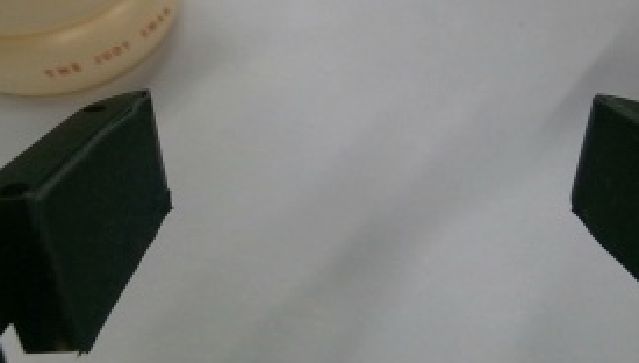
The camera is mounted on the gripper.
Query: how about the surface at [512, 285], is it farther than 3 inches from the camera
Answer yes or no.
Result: Yes
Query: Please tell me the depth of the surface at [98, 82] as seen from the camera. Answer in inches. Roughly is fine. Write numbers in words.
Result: Eight inches
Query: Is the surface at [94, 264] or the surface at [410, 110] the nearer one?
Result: The surface at [94, 264]
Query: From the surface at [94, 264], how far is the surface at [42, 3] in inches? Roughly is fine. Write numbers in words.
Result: Five inches
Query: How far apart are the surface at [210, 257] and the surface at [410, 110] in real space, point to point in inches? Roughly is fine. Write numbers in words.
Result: Four inches
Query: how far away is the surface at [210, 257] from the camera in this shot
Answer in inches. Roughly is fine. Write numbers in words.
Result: Seven inches
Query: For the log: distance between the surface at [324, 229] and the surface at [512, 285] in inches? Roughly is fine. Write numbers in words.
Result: Three inches
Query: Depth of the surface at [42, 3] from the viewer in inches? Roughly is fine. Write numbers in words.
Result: Six inches
